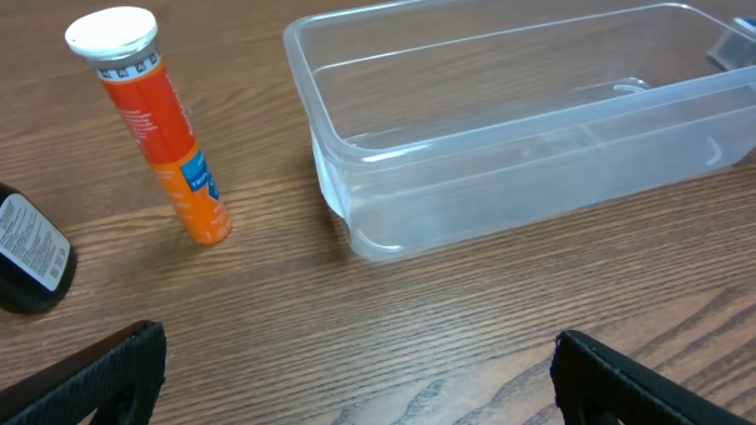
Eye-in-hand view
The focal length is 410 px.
Q1. how far is the hand from the dark bottle at [15, 255] at the finger tips
A1. 20.4 cm

Q2. Distance of the white cap at [113, 31] from the gripper fingertips?
A2. 15.3 cm

Q3. Please estimate the fingertips' distance from the container at [519, 100].
A3. 30.8 cm

